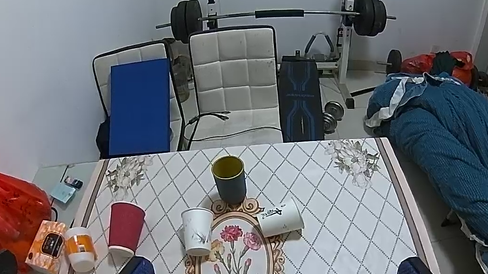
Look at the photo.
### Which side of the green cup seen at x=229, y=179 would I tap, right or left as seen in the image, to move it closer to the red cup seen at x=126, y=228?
right

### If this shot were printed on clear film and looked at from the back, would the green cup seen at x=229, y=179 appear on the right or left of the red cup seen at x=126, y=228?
left

